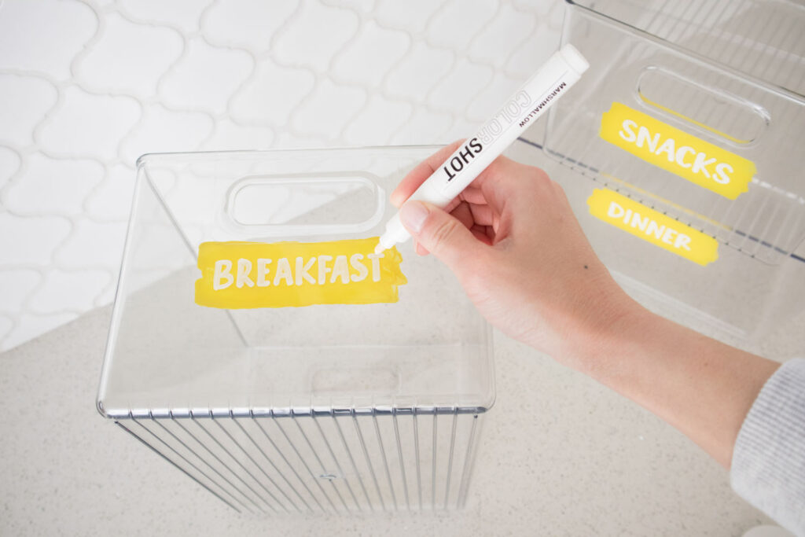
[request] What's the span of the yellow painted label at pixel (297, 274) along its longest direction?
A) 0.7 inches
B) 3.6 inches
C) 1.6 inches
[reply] B) 3.6 inches
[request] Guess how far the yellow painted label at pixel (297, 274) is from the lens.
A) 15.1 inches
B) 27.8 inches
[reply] A) 15.1 inches
